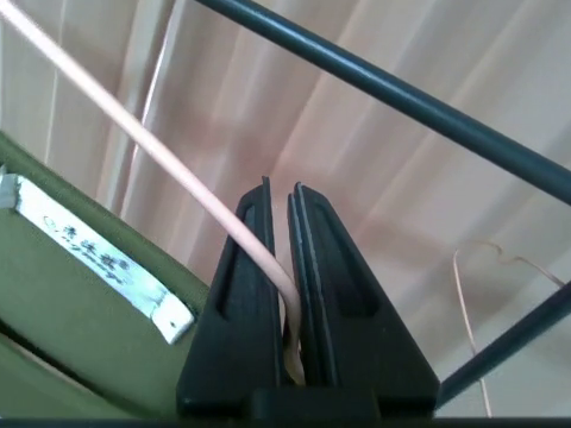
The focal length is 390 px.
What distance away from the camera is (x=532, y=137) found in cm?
52.8

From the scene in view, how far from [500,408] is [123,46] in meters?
1.00

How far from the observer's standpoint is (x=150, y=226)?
824 millimetres

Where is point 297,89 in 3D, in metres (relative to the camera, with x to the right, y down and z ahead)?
(0.018, -0.186, 0.580)

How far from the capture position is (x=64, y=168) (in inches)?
31.05

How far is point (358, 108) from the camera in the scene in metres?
0.57

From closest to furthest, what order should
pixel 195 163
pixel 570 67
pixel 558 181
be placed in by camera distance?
pixel 558 181 → pixel 570 67 → pixel 195 163

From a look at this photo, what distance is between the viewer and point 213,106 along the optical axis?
0.63m

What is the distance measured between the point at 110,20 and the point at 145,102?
136 millimetres

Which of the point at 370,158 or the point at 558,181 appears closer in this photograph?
the point at 558,181

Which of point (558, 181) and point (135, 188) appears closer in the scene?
point (558, 181)

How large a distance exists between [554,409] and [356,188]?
0.61m

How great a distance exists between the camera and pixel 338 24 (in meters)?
0.52

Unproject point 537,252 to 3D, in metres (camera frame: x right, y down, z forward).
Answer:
(0.387, 0.060, 0.623)

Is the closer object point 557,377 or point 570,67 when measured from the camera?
point 570,67

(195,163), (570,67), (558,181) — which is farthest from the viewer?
(195,163)

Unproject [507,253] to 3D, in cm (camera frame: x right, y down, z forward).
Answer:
(35.0, 6.3, 63.7)

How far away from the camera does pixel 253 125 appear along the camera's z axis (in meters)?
0.63

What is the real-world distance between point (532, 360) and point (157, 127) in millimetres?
802

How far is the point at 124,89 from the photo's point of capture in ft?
2.13

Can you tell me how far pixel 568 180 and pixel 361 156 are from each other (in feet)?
1.16

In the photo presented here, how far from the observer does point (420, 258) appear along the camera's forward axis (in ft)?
2.22

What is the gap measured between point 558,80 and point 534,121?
0.05 m
